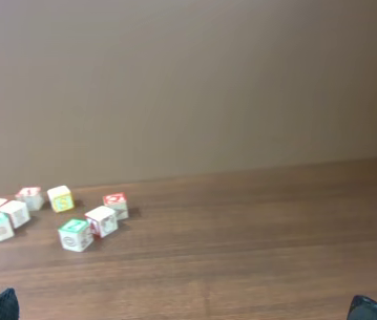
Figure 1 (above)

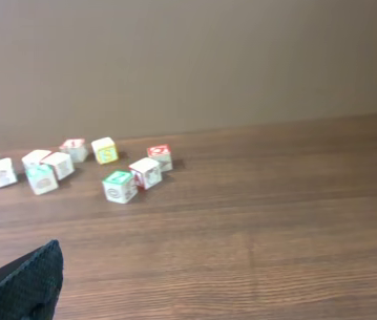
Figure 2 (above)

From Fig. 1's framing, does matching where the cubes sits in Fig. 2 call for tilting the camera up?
no
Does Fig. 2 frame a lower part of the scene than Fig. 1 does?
yes
